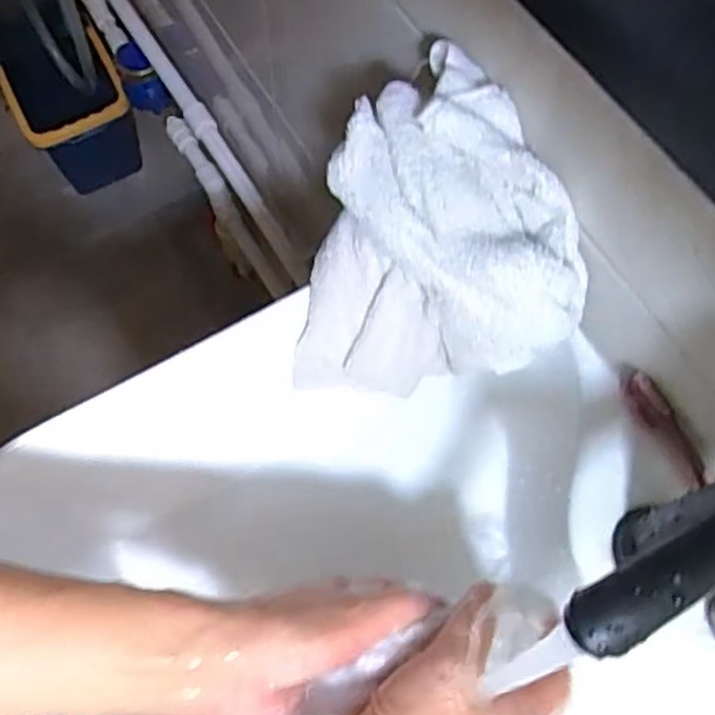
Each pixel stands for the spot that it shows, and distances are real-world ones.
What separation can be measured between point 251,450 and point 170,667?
0.664ft

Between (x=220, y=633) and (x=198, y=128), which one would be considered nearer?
(x=220, y=633)

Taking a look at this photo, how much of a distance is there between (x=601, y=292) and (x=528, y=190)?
3.06 inches

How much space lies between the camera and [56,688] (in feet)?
1.066

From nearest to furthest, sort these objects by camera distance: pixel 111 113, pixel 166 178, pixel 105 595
1. pixel 105 595
2. pixel 111 113
3. pixel 166 178

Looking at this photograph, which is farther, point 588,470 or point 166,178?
point 166,178

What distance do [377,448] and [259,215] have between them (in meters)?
0.589

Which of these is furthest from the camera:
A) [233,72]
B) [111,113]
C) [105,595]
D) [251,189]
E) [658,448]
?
[111,113]

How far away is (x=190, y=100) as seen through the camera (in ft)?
3.552

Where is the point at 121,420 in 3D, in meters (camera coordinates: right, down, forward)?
(-0.148, 0.040, 0.472)

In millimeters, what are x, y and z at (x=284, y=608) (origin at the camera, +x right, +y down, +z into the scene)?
(-36, 124, 374)

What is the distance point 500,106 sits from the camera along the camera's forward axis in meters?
0.433

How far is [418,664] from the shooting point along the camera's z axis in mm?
363

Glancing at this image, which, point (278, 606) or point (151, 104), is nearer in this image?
point (278, 606)

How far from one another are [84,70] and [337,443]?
1.244 metres

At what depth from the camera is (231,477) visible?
54.2 cm

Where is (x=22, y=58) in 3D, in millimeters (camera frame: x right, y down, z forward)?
(-671, -599, 1513)

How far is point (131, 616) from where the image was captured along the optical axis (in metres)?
0.340

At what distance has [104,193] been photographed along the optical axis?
60.94 inches

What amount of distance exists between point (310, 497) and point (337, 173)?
0.235 m

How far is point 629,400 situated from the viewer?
452 millimetres

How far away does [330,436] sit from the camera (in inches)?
21.33

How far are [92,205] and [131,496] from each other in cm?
117.1
